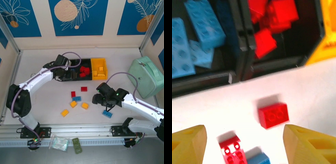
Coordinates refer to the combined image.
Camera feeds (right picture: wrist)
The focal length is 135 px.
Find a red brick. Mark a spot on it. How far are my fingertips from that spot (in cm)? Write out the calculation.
Where the fingertips would meet: pixel (244, 131), depth: about 9.4 cm
Red brick: pixel (273, 115), depth: about 22.6 cm
Ahead = object depth - fingertip depth = 22.6 - 9.4 = 13.2 cm
Right of the fingertips: about 5.1 cm
Down from the fingertips: about 2.2 cm
Distance = sqrt(ahead^2 + right^2 + down^2) = sqrt(13.2^2 + 5.1^2 + 2.2^2) = 14.3 cm
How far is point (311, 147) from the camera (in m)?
0.061
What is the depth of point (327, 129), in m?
0.302
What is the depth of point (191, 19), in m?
0.165
